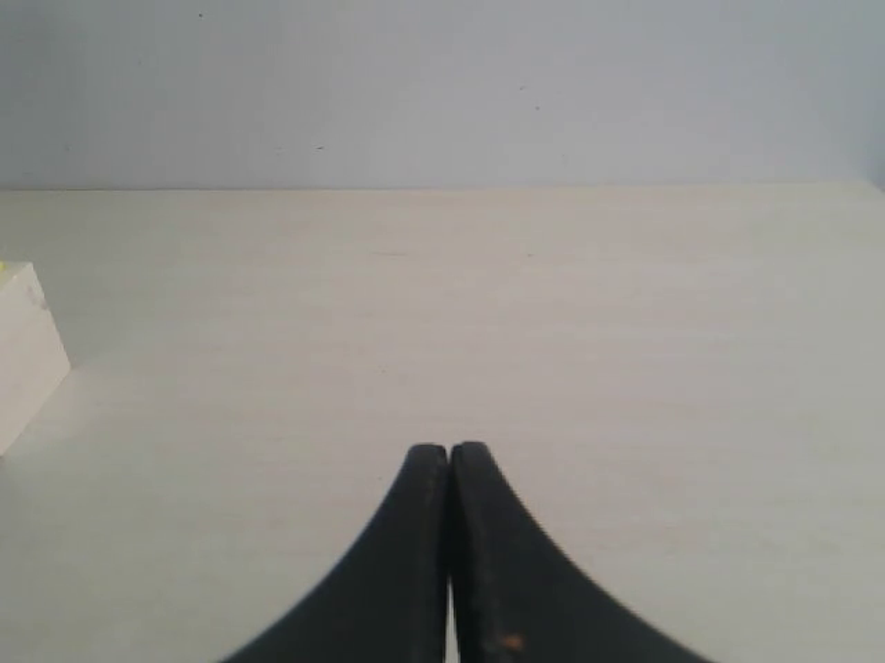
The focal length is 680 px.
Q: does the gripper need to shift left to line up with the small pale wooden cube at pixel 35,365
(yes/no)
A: Yes
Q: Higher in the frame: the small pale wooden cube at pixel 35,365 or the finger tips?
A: The small pale wooden cube at pixel 35,365
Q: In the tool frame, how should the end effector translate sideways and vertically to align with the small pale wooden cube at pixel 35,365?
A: 0.240 m left, 0.103 m down
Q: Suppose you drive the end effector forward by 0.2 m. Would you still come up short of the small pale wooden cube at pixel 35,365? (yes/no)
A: Yes
